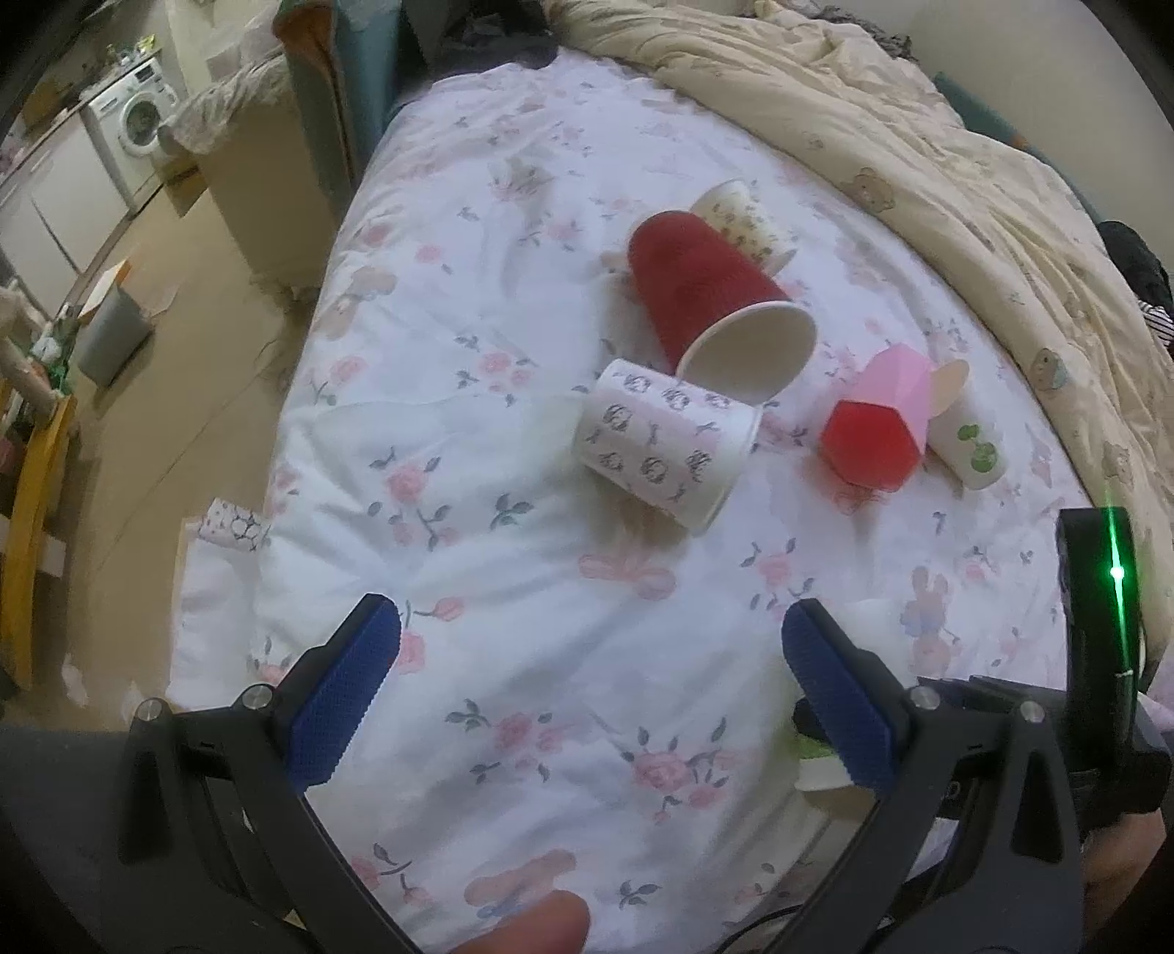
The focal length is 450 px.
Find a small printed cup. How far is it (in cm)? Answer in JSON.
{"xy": [674, 442], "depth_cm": 18.4}
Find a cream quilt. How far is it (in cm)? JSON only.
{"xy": [886, 164], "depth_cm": 35.0}
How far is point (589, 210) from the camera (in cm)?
32.7
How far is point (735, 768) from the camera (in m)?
0.174
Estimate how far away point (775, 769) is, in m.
0.174
